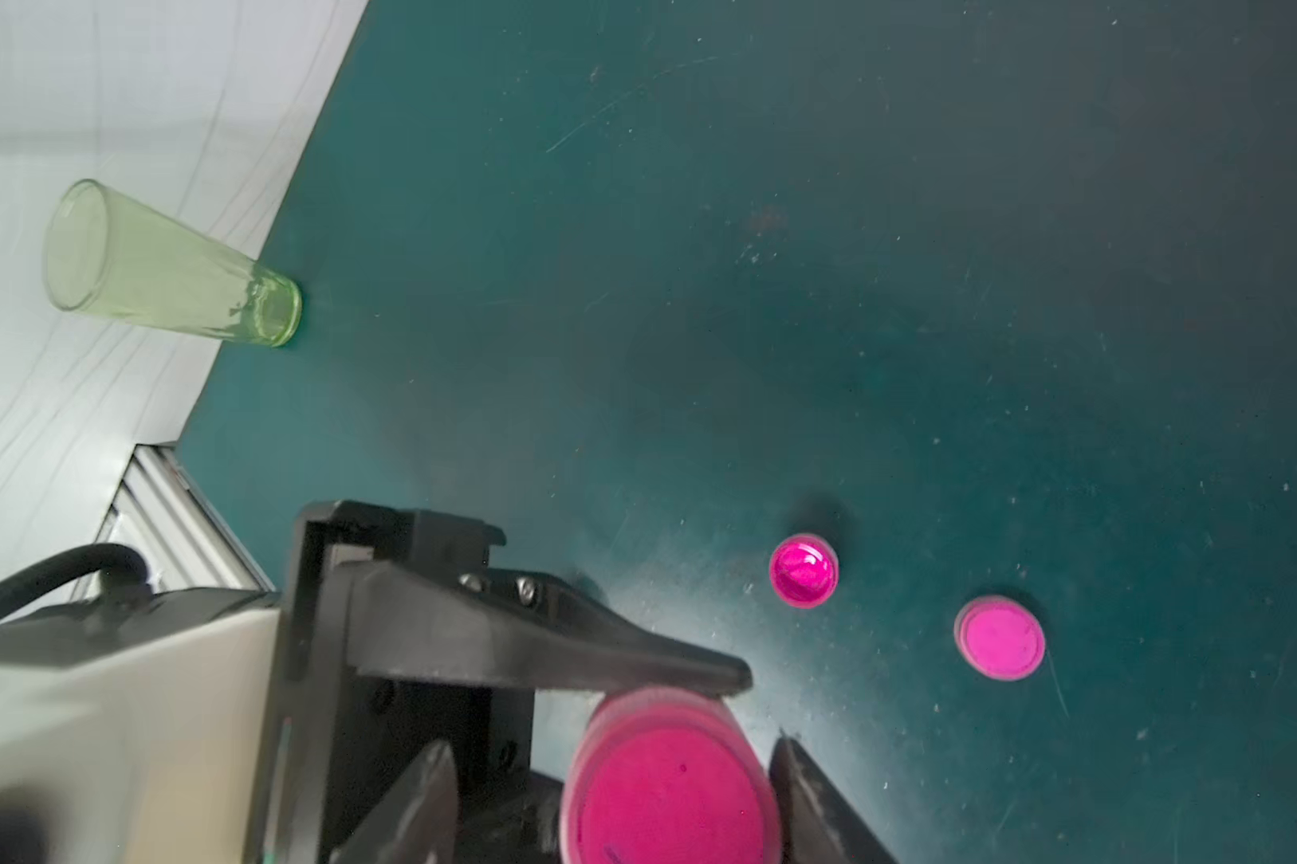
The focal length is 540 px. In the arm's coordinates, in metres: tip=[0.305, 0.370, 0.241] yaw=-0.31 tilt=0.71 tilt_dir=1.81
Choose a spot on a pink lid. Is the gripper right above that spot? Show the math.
Pink lid: pixel (1001, 639)
Going straight down, the gripper lands at: (601, 773)
Gap right in the picture ≈ 0.105 m
Gap up in the picture ≈ -0.003 m
Picture right, in the arm's axes = (cos(yaw), sin(yaw)) = (cos(-0.31), sin(-0.31)) = (0.952, -0.305)
Picture up, in the arm's axes = (-sin(yaw), cos(yaw)) = (0.305, 0.952)
Move = gap right × picture right + gap up × picture up = 0.105 × (0.952, -0.305) + (-0.003) × (0.305, 0.952) = (0.099, -0.035) m
New position = tip + move = (0.305, 0.370) + (0.099, -0.035) = (0.404, 0.335) m
Length of the move = √(0.099² + (-0.035)²) = 0.105 m
Lined up (within 0.02 m)? 0.105 ≥ 0.02, so no
